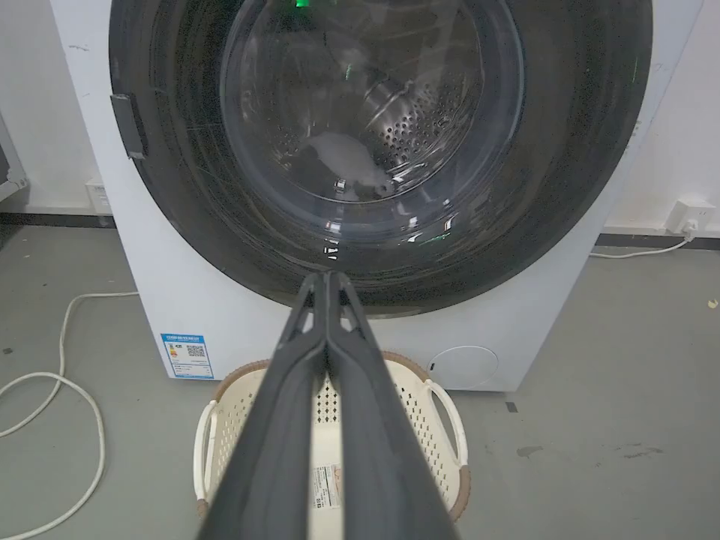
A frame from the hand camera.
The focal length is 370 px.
How far back from the lens is the spot at pixel (556, 289)?
[A] 1078 mm [B] 517 mm
B
How far back from the lens is the spot at pixel (310, 49)?
[A] 3624 mm [B] 781 mm [C] 362 mm [D] 1682 mm
C
How far back from the lens is the spot at pixel (534, 469)?
[A] 580 mm [B] 1185 mm
A
